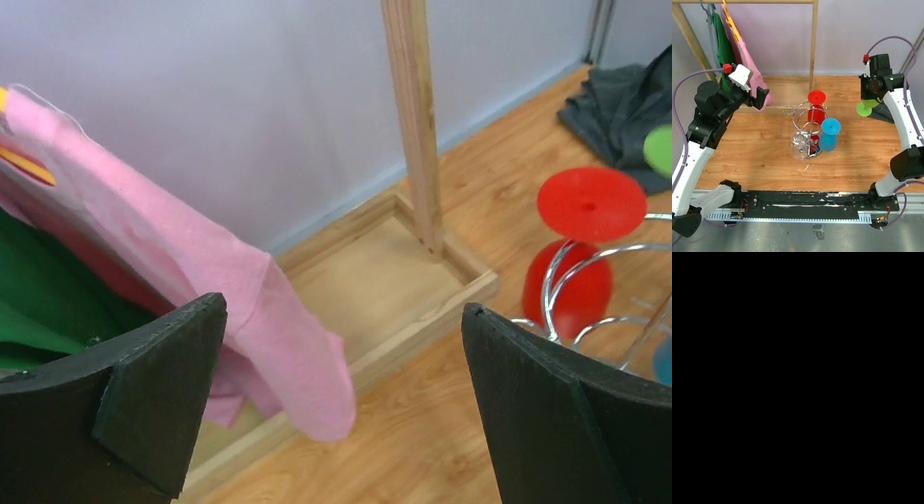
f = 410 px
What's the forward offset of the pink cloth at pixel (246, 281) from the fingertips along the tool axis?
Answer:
approximately 56 millimetres
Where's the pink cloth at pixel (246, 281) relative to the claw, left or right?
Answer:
left
